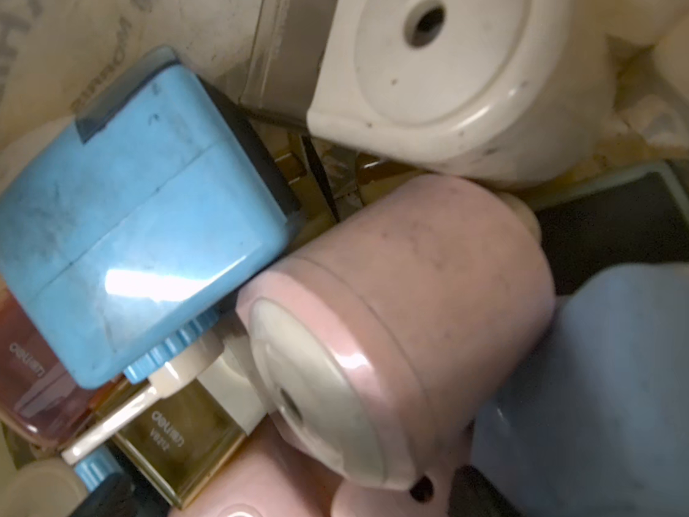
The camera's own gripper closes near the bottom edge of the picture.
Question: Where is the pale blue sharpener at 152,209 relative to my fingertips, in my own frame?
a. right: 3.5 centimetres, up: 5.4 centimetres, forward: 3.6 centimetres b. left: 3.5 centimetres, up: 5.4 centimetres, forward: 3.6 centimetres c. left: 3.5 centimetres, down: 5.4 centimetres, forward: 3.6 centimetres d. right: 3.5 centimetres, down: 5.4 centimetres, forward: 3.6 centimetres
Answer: b

